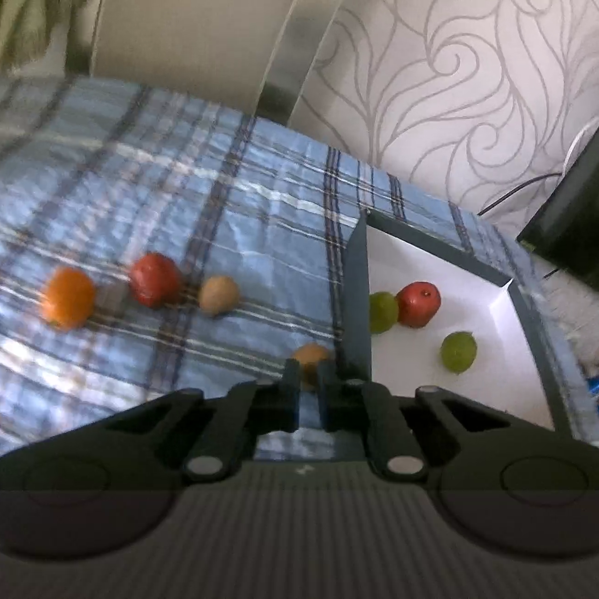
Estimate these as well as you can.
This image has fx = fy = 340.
Which one is farther, camera-wise: the orange @ (68, 296) or the red fruit @ (419, 300)?
A: the orange B: the red fruit
=> B
Before I do anything, I need to know how wide the brown fruit @ (220, 292) is.
A: 2.5 centimeters B: 5.7 centimeters C: 3.7 centimeters
=> A
